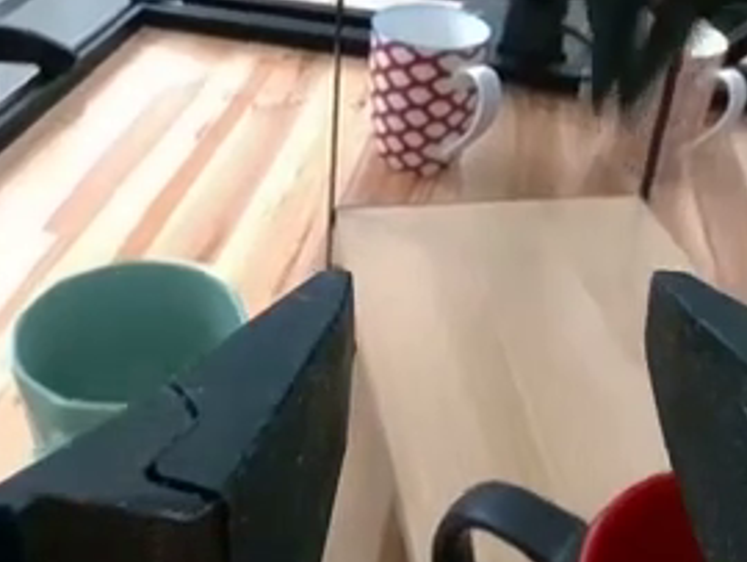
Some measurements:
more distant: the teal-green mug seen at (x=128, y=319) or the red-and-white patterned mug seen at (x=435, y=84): red-and-white patterned mug
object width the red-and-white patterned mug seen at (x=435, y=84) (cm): 9.0
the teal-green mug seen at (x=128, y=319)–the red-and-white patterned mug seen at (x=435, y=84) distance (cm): 29.0
